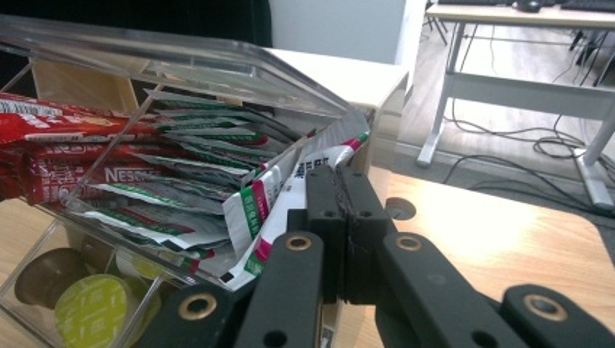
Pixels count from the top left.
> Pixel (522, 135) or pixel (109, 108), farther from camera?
pixel (522, 135)
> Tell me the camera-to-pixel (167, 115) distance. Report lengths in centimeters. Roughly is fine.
19 centimeters
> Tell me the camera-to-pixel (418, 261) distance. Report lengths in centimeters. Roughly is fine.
6 centimeters
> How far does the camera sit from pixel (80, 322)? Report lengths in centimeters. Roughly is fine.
23 centimeters
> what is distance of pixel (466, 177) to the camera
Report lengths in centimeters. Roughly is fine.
160 centimeters
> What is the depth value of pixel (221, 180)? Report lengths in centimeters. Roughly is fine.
18 centimeters
